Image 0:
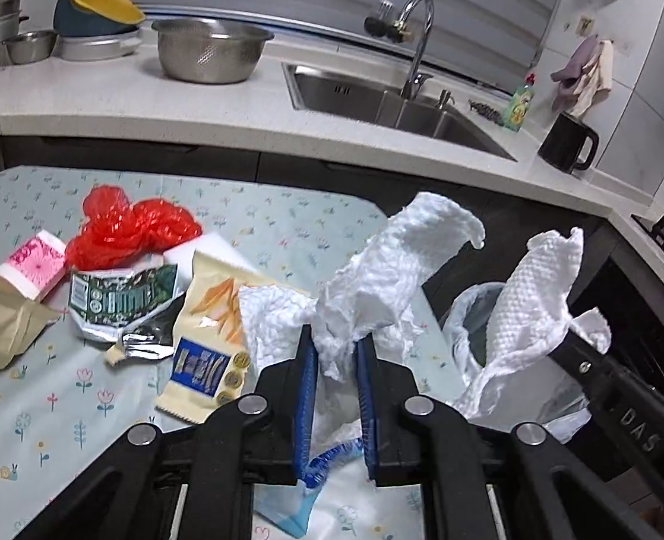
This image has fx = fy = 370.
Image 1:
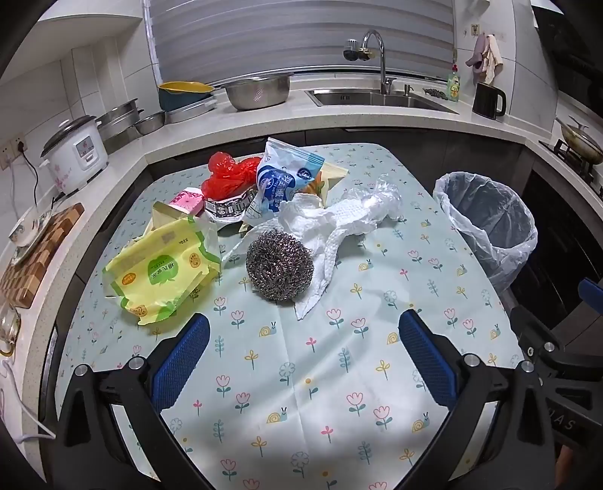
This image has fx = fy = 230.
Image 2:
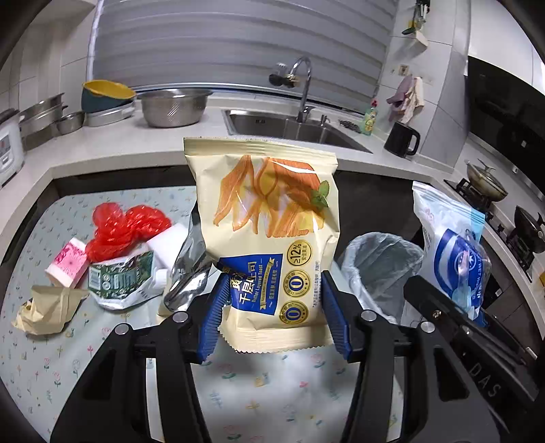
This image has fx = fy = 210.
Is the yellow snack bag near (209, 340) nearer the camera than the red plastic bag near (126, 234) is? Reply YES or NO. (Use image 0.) YES
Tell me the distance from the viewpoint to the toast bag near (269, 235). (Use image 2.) That's 4.8 inches.
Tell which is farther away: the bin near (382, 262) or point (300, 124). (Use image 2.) Point (300, 124) is further.
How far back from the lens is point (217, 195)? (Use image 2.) Roughly 4.7 inches.
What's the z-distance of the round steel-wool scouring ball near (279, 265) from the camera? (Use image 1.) 9.3 inches.
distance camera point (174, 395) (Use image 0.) 10.2 inches or so.
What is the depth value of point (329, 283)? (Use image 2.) I'd say 4.2 inches.
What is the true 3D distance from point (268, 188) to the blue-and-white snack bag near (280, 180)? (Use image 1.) Best guess: 0.7 inches.
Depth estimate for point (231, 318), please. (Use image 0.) Roughly 11.7 inches from the viewpoint.
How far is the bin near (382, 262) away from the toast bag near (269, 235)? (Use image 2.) The distance is about 18.4 inches.
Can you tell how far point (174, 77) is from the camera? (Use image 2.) Point (174, 77) sits about 29.9 inches away.
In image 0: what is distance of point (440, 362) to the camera 14.7 inches.
